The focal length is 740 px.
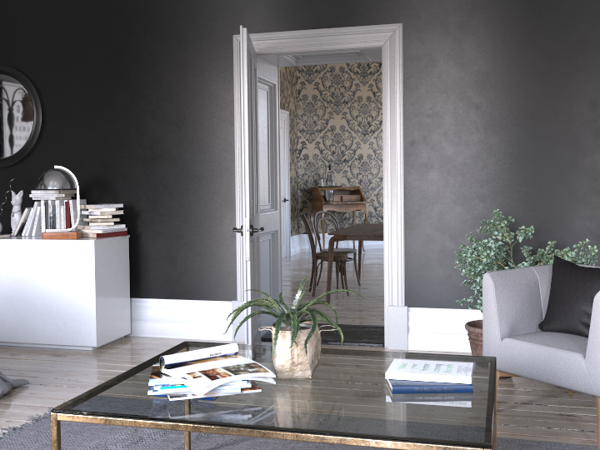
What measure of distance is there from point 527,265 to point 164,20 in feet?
11.8

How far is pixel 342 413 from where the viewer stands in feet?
7.99

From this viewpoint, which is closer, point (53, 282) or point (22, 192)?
point (53, 282)

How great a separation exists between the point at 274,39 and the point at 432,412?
13.6ft

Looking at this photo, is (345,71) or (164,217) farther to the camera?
(345,71)

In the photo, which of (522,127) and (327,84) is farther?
(327,84)

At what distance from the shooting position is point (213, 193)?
20.3 feet

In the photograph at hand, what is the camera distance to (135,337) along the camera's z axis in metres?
6.35

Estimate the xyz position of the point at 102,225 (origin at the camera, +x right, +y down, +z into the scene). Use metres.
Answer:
(-1.63, 0.00, 6.07)

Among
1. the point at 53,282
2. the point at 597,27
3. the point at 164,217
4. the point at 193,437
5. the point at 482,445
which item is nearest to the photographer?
the point at 482,445

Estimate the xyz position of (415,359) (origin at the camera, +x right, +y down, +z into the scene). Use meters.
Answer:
(0.49, 0.57, 3.15)

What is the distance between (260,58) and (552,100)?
238cm

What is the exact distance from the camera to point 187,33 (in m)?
6.16

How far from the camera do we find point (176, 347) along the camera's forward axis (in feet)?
11.3

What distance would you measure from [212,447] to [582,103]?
3.60 metres

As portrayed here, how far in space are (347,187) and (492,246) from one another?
8869 mm

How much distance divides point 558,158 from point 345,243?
8657 millimetres

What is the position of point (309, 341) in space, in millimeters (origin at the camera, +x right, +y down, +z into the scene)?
(37, 445, 2844)

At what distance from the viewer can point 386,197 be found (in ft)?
19.0

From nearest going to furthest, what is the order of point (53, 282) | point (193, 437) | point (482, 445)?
point (482, 445)
point (193, 437)
point (53, 282)

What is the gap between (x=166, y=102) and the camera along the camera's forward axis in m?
6.24

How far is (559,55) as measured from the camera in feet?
17.7

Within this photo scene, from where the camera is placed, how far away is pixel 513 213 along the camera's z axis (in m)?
5.55
